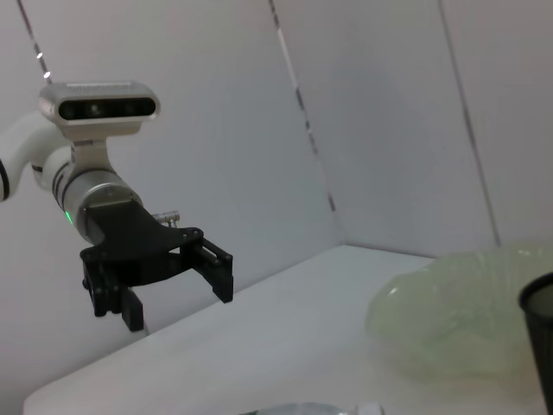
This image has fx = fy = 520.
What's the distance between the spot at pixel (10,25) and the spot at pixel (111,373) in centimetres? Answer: 53.4
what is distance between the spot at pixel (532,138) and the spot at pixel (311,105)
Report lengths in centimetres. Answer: 46.1
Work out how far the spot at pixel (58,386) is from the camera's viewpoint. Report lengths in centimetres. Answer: 79.9
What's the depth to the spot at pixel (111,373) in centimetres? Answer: 78.1
